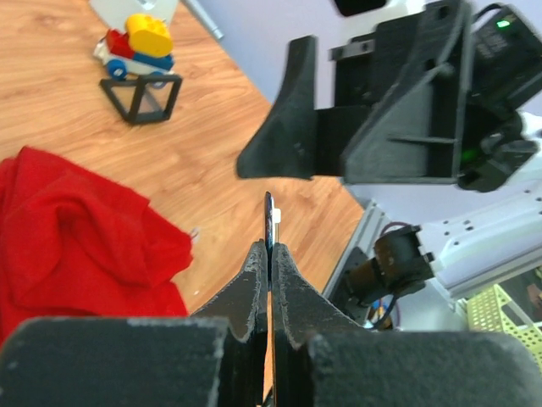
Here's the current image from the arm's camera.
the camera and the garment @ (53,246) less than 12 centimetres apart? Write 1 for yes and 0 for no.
0

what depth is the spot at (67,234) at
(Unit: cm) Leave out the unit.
30.4

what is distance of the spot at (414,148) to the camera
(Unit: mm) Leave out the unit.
199

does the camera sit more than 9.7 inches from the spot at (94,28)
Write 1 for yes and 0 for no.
1

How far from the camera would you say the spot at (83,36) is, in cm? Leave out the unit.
53.7

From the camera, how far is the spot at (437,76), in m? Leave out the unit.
0.196

